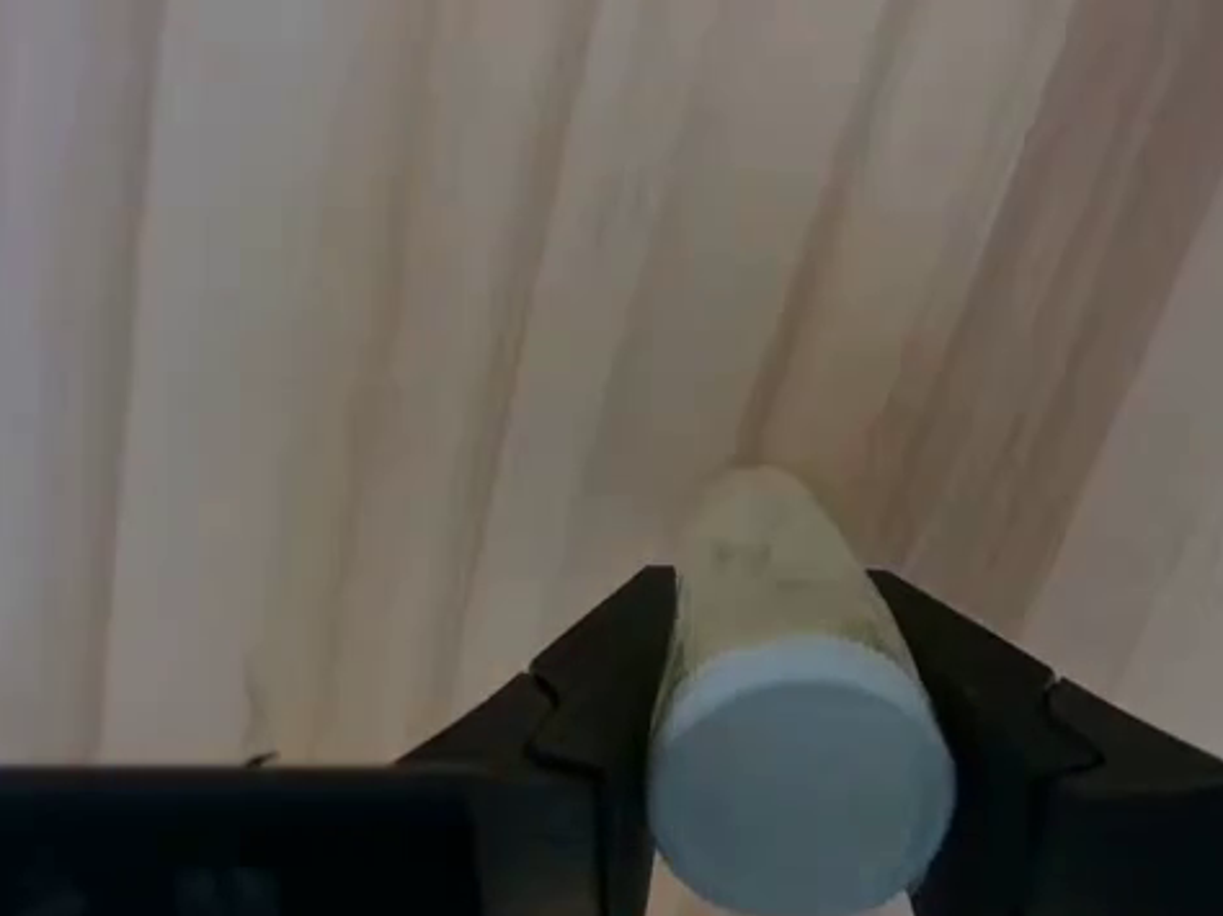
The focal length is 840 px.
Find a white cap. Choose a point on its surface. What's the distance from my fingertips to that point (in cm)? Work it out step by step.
Where the fingertips would meet: at (777, 618), depth ≈ 11.0 cm
White cap: at (801, 765), depth ≈ 6.5 cm
Forward = object depth - fingertip depth = 6.5 - 11.0 = -4.5 cm
Right of the fingertips ≈ -0.2 cm
Down from the fingertips ≈ 0.4 cm
Total distance = √(forward² + right² + down²) = √((-4.5)² + (-0.2)² + 0.4²) = 4.5 cm
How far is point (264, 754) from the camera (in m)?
0.13
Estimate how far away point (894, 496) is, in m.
0.12
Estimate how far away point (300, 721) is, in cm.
13.2
